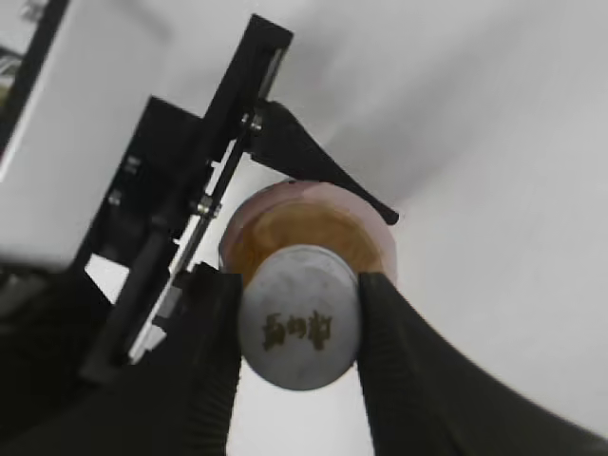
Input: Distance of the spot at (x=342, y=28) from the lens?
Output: The depth is 31.0 cm.
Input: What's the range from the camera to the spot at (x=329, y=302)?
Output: Approximately 9.4 cm.
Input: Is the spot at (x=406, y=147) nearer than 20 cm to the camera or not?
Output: no
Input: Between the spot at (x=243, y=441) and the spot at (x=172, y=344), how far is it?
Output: It comes to 29.9 cm.
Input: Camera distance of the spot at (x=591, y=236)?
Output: 31.3 cm, roughly.
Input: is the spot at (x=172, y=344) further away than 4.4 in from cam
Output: no
